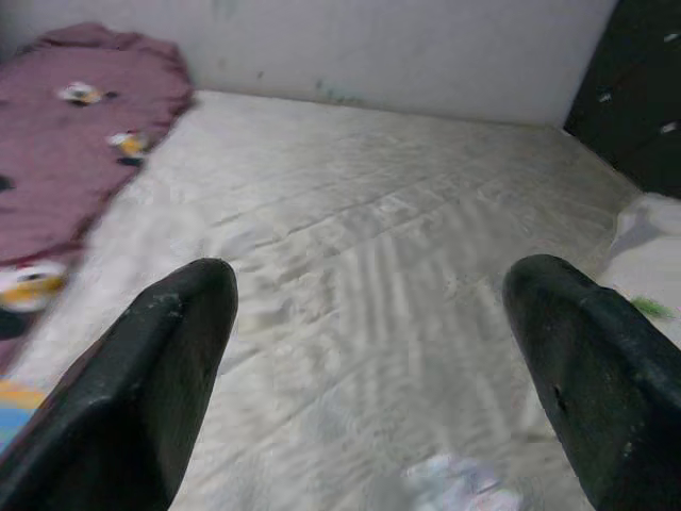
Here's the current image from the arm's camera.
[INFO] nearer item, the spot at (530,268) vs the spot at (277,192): the spot at (530,268)
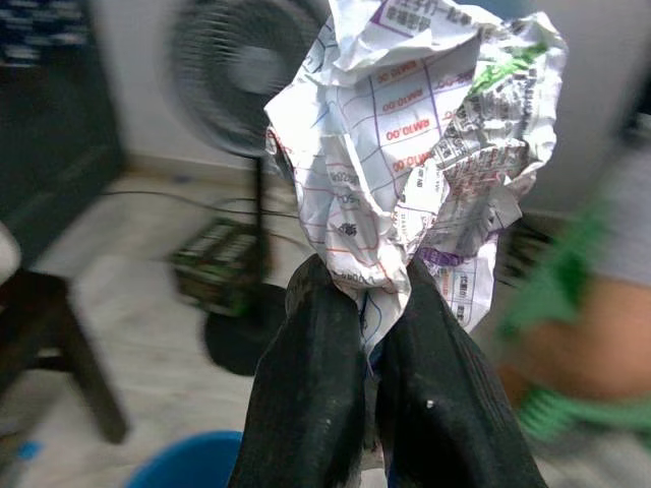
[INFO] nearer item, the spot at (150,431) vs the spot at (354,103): the spot at (354,103)
